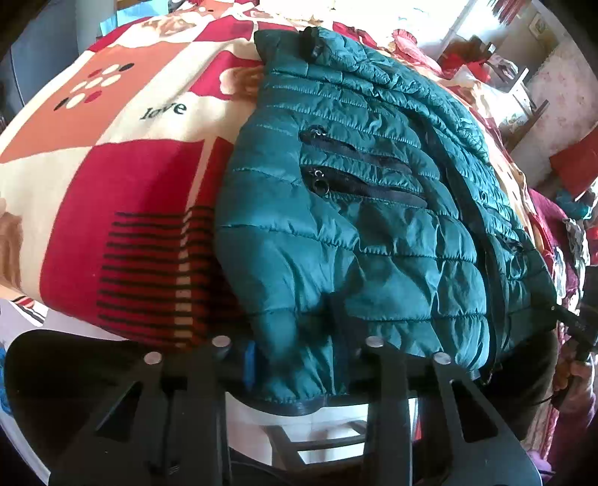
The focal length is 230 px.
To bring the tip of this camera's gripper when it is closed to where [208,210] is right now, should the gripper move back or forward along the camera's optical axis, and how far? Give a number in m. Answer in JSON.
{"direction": "forward", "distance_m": 0.022}

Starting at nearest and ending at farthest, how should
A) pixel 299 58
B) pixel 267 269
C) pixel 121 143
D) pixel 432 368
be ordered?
pixel 432 368 → pixel 267 269 → pixel 121 143 → pixel 299 58

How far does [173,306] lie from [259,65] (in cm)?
35.8

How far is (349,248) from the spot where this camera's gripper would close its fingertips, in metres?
0.046

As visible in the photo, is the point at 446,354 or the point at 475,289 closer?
the point at 446,354

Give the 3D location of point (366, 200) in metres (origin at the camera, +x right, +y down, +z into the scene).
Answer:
(0.050, -0.031, 0.155)

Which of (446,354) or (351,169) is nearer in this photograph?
(446,354)

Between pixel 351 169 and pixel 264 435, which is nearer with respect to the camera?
pixel 351 169

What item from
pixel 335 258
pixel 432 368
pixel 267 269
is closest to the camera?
pixel 432 368

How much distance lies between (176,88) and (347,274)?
0.289 metres

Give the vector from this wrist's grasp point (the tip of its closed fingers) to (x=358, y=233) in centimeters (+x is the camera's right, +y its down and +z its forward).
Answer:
(4.0, -4.2, 1.1)

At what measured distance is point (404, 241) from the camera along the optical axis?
0.142 metres

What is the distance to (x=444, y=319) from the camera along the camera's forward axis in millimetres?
130

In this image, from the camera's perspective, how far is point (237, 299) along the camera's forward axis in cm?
10.6

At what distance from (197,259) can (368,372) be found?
11.9 centimetres

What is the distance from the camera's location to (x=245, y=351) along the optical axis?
0.078m

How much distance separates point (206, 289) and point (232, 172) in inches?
2.94

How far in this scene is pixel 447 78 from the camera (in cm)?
79.3

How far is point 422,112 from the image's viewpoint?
0.877 feet

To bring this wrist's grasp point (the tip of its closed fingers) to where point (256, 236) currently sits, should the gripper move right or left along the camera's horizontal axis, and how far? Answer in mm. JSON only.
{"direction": "left", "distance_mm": 19}

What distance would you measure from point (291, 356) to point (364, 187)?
12.6 cm

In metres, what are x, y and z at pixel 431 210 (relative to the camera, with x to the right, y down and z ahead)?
(0.113, -0.028, 0.167)

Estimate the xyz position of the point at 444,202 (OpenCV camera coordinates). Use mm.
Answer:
(137, -38, 178)

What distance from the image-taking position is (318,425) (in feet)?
1.540

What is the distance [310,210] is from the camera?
0.446 feet

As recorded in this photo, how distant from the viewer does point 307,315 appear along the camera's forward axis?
0.354 ft

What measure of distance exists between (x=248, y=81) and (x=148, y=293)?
0.283 metres
